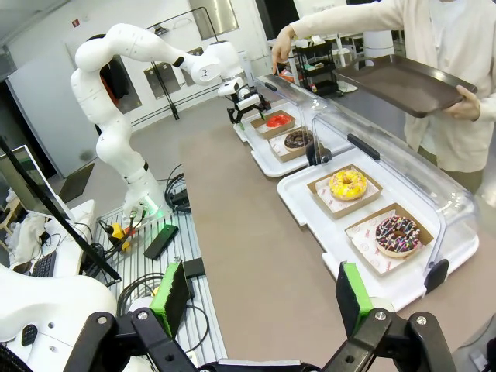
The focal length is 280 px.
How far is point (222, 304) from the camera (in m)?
0.543
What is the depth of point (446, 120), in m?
0.603
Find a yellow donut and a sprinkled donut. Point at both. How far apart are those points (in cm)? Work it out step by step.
Yellow donut: at (349, 182), depth ≈ 66.3 cm
Sprinkled donut: at (397, 234), depth ≈ 49.5 cm
Offset across the image ≈ 11.6 cm
Depth offset = 66.3 − 49.5 = 16.8 cm
Total distance = √(offset across the image² + depth offset²) = √(11.6² + 16.8²) = 20.4 cm
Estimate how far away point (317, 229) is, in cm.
61.3
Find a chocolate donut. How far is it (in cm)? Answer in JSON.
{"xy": [298, 139], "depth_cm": 88.8}
